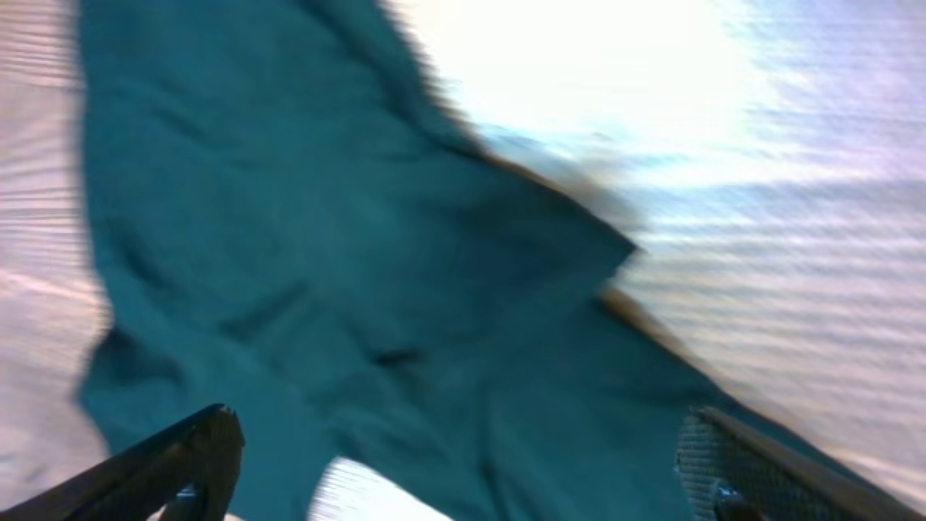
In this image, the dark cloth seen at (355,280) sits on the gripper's left.
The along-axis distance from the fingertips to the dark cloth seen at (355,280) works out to 0.154 meters.
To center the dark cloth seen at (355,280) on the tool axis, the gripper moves 0.057 meters to the left and 0.045 meters down.
